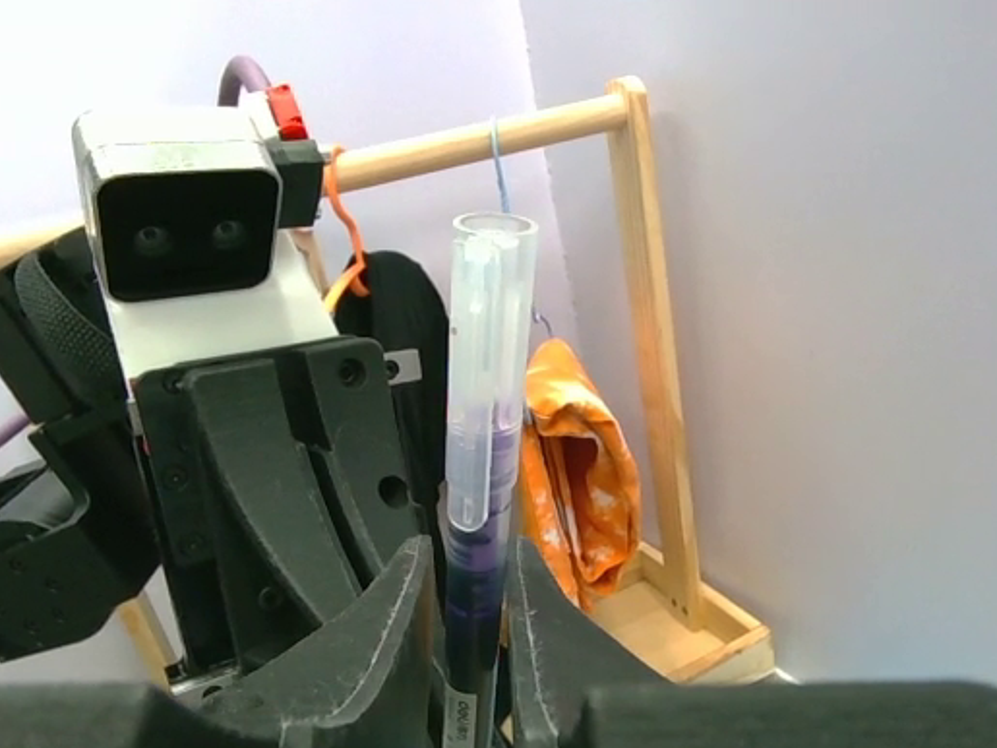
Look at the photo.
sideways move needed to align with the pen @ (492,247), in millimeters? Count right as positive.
5
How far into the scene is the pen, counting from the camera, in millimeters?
97
